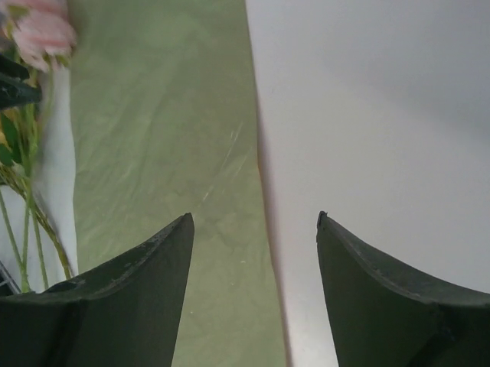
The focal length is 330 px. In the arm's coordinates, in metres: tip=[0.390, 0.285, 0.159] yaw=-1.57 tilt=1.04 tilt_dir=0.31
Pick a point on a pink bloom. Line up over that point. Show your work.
Pink bloom: at (44, 36)
Spot straight below the gripper: (334, 215)
Offset right in the image: about -0.363 m
Offset up in the image: about 0.227 m
Image right, in the arm's axes = (cos(yaw), sin(yaw)) = (cos(-1.57), sin(-1.57)) = (0.001, -1.000)
Image up, in the arm's axes = (-sin(yaw), cos(yaw)) = (1.000, 0.001)
Move = offset right * image right + offset up * image up = -0.363 * (0.001, -1.000) + 0.227 * (1.000, 0.001) = (0.227, 0.363) m
New position = tip + move = (0.390, 0.285) + (0.227, 0.363) = (0.617, 0.648) m
Length of the move = sqrt(0.227^2 + 0.363^2) = 0.428 m
Lined up before the move (within 0.02 m)? 0.428 >= 0.02, so no
